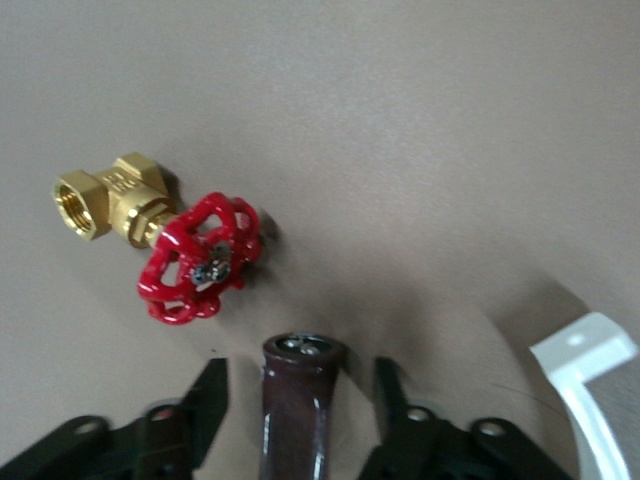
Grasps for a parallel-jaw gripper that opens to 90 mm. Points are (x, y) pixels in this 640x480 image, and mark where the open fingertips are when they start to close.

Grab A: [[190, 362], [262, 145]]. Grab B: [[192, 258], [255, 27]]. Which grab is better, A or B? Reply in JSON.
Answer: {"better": "A", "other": "finger_hits_object"}

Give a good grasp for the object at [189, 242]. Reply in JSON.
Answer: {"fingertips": [[153, 240], [286, 288]]}

